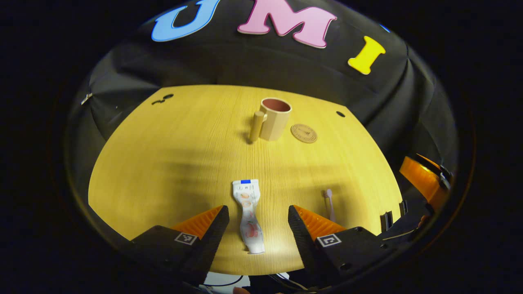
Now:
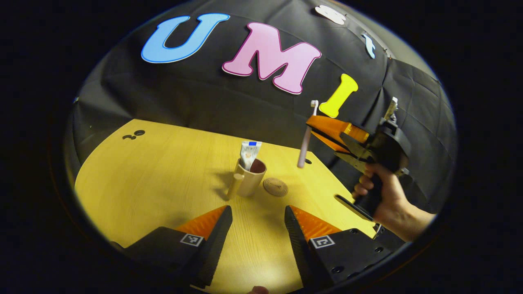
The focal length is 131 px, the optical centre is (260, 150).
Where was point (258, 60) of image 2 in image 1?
[272, 20]
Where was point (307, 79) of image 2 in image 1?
[328, 35]
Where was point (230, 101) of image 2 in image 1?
[253, 56]
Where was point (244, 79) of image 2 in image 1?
[263, 36]
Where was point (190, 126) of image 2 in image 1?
[217, 85]
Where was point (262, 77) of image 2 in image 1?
[281, 34]
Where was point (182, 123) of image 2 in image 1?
[209, 82]
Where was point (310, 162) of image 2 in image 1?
[343, 115]
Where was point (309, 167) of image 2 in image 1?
[342, 119]
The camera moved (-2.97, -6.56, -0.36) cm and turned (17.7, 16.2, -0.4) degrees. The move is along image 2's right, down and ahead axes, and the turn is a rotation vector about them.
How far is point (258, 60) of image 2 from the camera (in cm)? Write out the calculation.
In image 1: (272, 20)
Lens distortion: too large to triangulate
Depth ≈ 37.5 cm
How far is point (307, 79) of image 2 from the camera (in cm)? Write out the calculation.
In image 1: (328, 35)
Lens distortion: too large to triangulate
Depth ≈ 46.7 cm
